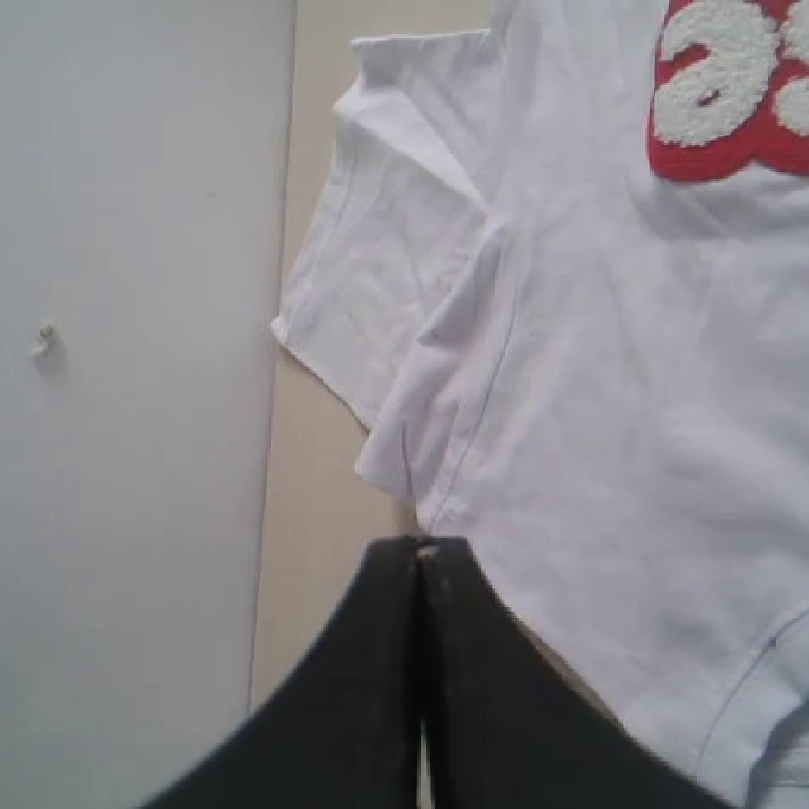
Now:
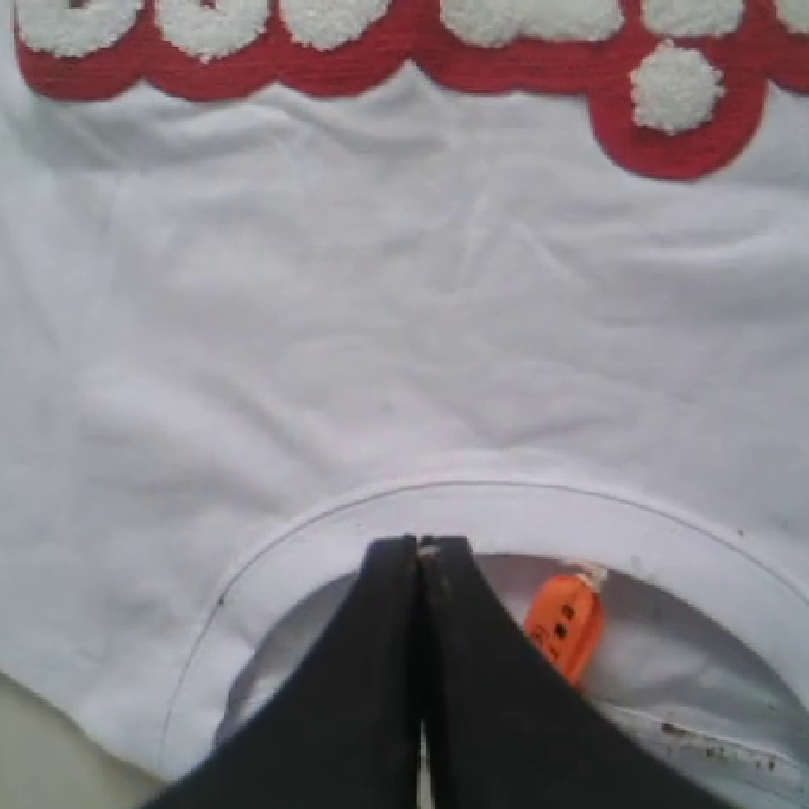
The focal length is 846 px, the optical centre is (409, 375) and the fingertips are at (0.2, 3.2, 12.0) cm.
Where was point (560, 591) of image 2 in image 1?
out of view
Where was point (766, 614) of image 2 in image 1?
out of view
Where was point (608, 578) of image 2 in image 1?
out of view
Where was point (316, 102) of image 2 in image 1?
out of view
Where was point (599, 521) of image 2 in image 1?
out of view
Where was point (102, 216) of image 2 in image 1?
[703, 279]
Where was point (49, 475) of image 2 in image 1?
[627, 497]
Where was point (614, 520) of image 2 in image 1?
out of view
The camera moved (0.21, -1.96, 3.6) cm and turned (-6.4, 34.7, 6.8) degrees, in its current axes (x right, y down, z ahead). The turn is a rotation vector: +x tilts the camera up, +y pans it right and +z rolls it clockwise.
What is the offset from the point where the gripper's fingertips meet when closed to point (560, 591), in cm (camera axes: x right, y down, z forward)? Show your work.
Same point in image 1: out of view, so can't triangulate
Depth by eye ≈ 19.8 cm
Right of the camera = (x - centre x) × depth / focal length = (560 - 409) × 19.8 / 846 = 3.5 cm
Down from the camera = (y - centre y) × depth / focal length = (591 - 375) × 19.8 / 846 = 5.1 cm
From the fingertips = (right, down, depth) - fingertips = (3.5, 5.1, 19.8) - (0.2, 3.2, 12.0) = (3.3, 1.9, 7.8) cm
Is that point where the fingertips would close? no
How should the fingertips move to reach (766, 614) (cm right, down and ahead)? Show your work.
Same point in image 1: out of view, so can't triangulate
Depth by eye ≈ 20.1 cm
Right of the camera = (x - centre x) × depth / focal length = (766 - 409) × 20.1 / 846 = 8.5 cm
Down from the camera = (y - centre y) × depth / focal length = (614 - 375) × 20.1 / 846 = 5.7 cm
From the fingertips = (right, down, depth) - fingertips = (8.5, 5.7, 20.1) - (0.2, 3.2, 12.0) = (8.3, 2.5, 8.1) cm
Is that point where the fingertips would close? no
